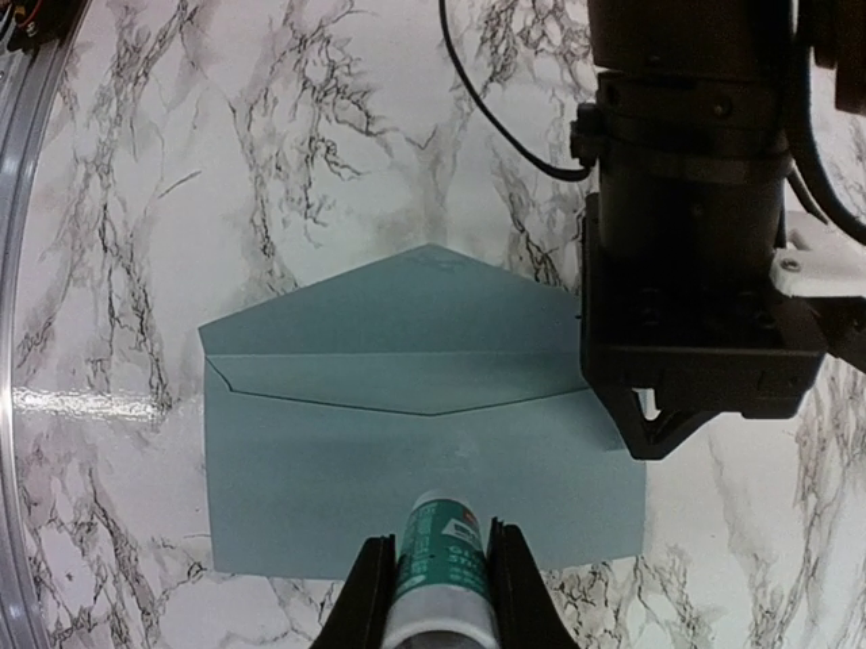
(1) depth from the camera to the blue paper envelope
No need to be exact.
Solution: 211 millimetres
